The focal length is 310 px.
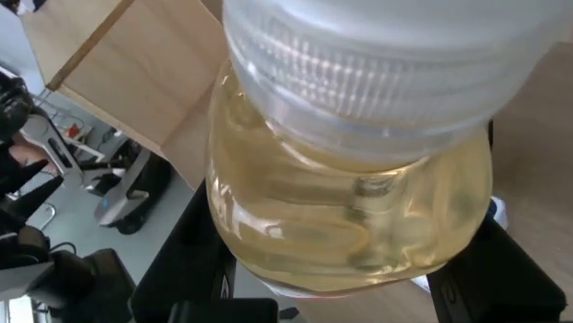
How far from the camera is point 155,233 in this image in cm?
177.1

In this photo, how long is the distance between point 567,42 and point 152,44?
72.3cm

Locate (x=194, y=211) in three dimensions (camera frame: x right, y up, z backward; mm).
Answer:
(-26, -14, -90)

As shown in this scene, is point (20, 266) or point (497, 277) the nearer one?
point (497, 277)

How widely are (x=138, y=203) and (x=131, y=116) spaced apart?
3.978 feet

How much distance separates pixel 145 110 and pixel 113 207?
1.21 metres

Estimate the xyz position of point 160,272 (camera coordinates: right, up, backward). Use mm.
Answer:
(-30, -26, -74)

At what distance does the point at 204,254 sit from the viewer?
0.08 m

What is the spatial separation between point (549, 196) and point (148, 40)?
74.1 cm

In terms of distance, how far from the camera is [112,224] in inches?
69.18

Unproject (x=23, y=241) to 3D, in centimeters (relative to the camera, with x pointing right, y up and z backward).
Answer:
(-41.5, -12.7, -49.9)

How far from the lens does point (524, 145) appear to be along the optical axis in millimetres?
356

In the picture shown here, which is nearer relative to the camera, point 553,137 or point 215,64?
point 553,137

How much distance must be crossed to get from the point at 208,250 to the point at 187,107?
77.1 centimetres

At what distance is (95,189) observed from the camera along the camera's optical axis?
1940mm

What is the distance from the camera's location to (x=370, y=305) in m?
0.36

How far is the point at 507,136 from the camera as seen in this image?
37.1 centimetres

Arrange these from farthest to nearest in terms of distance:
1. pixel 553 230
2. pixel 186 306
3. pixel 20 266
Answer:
1. pixel 20 266
2. pixel 553 230
3. pixel 186 306

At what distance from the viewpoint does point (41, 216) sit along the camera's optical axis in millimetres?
2527

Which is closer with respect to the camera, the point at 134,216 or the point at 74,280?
the point at 74,280

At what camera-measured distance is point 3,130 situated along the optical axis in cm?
133.2

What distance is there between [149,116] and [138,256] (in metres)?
1.27

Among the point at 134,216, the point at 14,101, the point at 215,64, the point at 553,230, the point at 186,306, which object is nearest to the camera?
the point at 186,306
